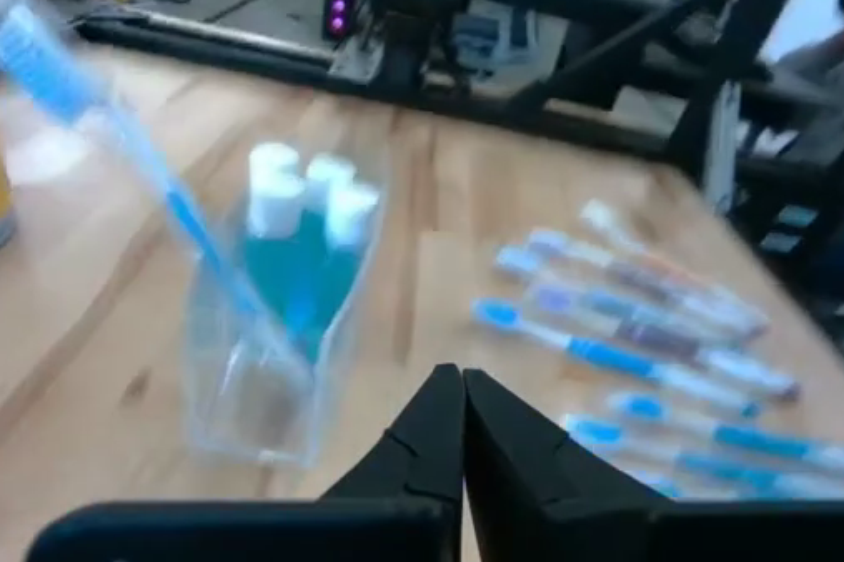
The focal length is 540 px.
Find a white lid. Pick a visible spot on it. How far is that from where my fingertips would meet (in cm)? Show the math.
Where the fingertips would meet: pixel (461, 388), depth: about 11.0 cm
White lid: pixel (352, 197), depth: about 29.3 cm
Ahead = object depth - fingertip depth = 29.3 - 11.0 = 18.3 cm
Right of the fingertips: about -4.2 cm
Down from the fingertips: about -7.2 cm
Total distance = sqrt(ahead^2 + right^2 + down^2) = sqrt(18.3^2 + (-4.2)^2 + (-7.2)^2) = 20.1 cm
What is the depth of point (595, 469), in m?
0.07
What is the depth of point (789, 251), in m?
0.75
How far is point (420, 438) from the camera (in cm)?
7.4
